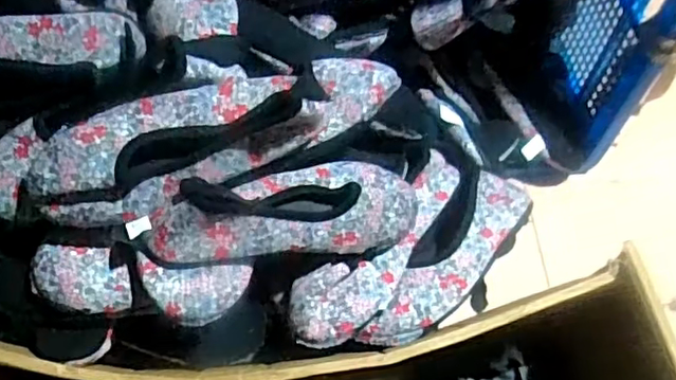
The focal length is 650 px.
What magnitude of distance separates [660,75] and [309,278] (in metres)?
0.571

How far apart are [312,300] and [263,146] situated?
0.496ft

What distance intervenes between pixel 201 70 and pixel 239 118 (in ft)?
0.183

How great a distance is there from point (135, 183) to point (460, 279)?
327 millimetres

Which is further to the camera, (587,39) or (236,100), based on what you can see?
(587,39)

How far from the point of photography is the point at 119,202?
53.8 centimetres

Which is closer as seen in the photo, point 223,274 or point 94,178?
point 94,178

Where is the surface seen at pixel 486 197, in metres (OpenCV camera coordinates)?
(0.156, 0.009, 0.710)

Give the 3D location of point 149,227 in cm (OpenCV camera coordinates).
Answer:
(-16.2, 3.2, 54.5)

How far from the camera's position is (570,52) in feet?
3.493

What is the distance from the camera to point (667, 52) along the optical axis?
2.822 feet

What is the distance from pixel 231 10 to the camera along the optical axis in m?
0.687

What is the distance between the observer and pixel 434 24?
0.806 meters

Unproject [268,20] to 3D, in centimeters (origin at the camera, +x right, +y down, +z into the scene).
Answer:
(-8.3, -19.7, 76.5)

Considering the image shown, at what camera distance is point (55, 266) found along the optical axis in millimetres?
554

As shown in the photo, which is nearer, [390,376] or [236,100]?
[236,100]

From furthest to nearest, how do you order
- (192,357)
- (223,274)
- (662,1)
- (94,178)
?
(662,1), (192,357), (223,274), (94,178)

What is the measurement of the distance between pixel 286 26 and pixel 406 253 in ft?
1.009

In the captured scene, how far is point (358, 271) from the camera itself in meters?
0.628

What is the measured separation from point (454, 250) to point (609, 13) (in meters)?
0.533

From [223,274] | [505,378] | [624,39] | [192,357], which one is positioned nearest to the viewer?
[223,274]

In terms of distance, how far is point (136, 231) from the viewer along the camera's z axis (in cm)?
54.4

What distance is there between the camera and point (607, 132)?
994mm
